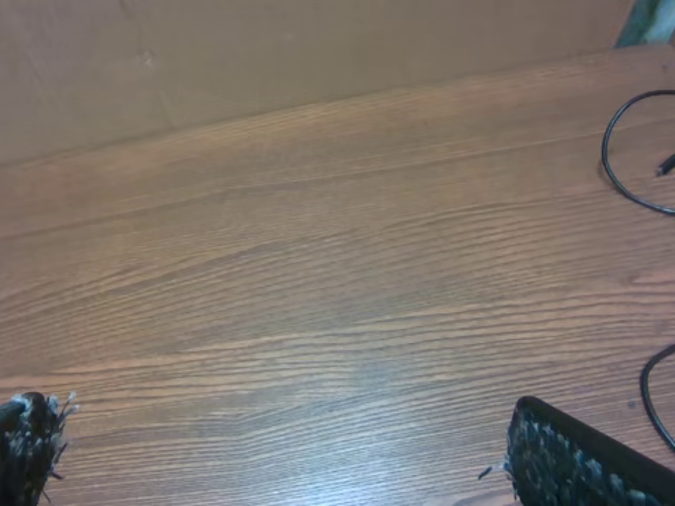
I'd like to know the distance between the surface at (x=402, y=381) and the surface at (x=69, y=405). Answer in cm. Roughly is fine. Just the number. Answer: 32
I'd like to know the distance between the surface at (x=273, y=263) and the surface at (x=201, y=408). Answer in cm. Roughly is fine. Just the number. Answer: 17
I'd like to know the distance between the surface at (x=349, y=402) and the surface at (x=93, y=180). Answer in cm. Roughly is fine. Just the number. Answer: 48
